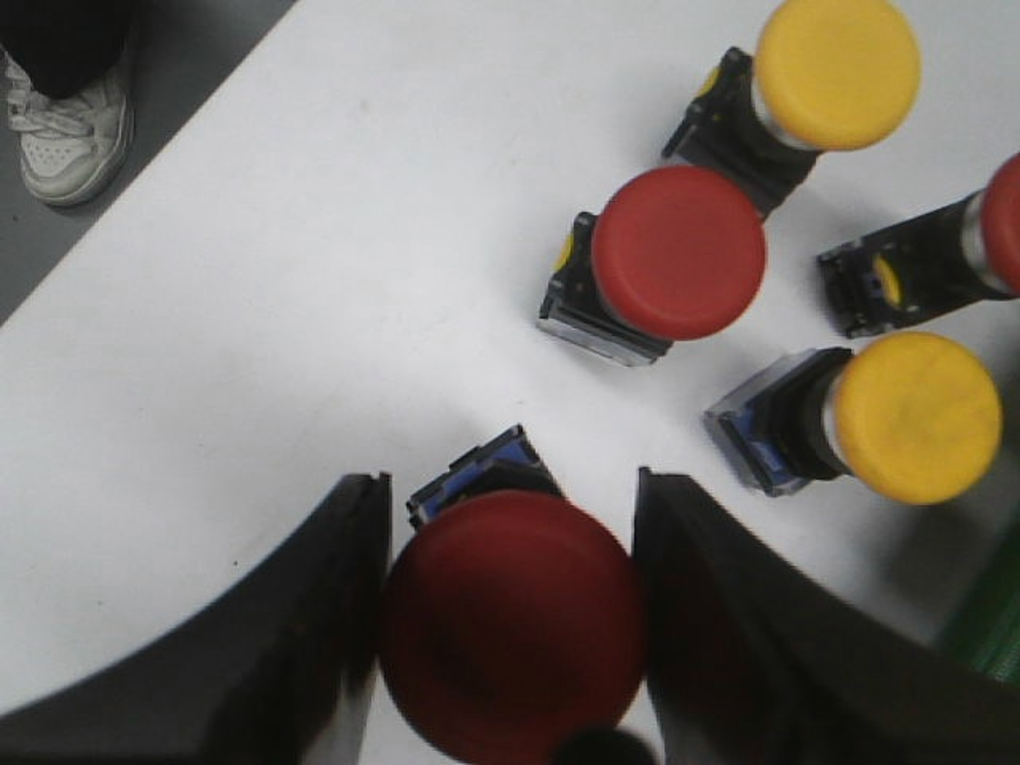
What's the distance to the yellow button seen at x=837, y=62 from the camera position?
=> 18 cm
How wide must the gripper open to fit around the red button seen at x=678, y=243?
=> 4 cm
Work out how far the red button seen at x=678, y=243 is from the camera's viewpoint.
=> 17 cm
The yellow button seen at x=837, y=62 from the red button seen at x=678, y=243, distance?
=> 6 cm
